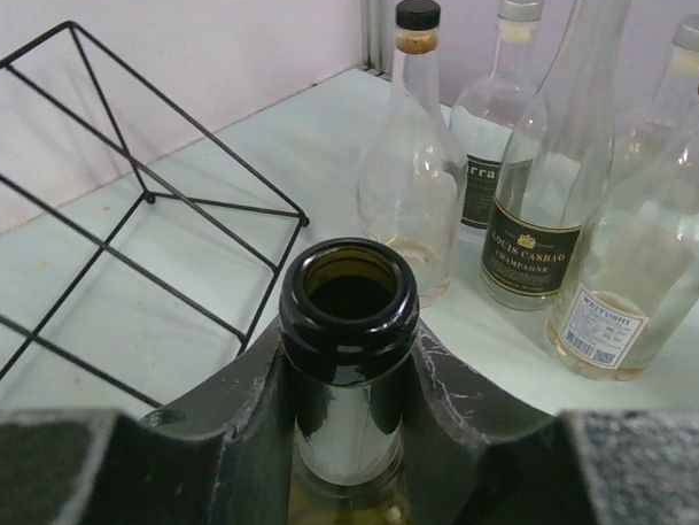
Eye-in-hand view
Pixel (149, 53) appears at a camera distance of 61.0 cm.
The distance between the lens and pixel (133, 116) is 63.4 cm.
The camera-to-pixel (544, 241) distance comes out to 38.2 cm.
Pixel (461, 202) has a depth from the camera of 39.9 cm.
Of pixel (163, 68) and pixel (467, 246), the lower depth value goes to pixel (467, 246).
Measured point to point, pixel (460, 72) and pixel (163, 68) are 43.7 cm apart.
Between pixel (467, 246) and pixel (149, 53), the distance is 45.1 cm.
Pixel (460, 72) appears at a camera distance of 76.8 cm.
